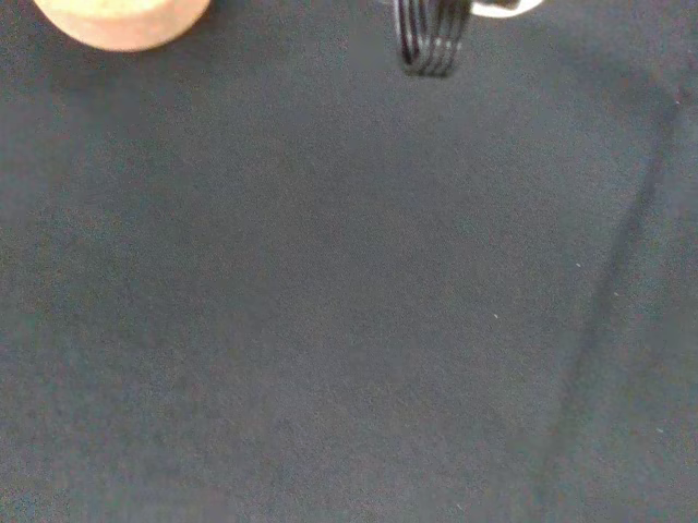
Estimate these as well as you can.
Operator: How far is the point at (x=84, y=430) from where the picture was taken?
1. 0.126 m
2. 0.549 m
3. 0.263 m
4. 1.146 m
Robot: 3
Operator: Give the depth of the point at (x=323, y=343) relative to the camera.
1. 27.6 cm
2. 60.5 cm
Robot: 1
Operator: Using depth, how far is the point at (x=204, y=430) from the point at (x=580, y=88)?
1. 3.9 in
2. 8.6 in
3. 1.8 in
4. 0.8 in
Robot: 2
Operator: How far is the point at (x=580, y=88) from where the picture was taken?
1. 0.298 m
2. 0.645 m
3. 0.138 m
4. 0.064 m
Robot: 1
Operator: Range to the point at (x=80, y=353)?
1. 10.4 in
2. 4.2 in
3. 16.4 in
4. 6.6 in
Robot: 1
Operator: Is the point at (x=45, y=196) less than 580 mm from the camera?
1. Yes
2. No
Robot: 1
